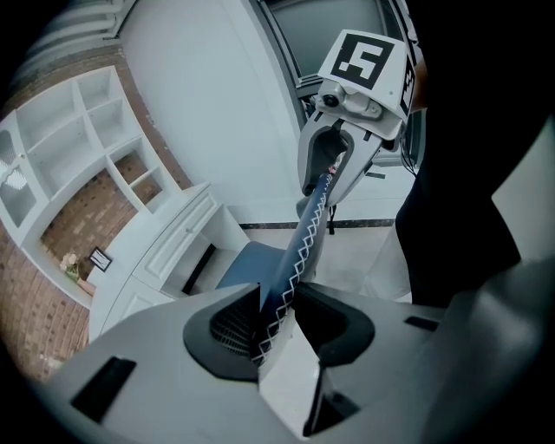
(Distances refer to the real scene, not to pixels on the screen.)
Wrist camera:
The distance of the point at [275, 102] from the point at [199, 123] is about 60.4 cm.
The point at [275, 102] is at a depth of 57.7 cm.
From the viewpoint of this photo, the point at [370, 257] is 82.6 cm away.
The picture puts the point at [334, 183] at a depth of 14.0 cm.
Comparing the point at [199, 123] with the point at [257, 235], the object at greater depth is the point at [257, 235].
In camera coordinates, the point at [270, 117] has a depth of 64.6 cm.
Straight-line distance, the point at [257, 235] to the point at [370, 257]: 106.7 cm.
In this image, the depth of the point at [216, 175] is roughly 109.2 cm.
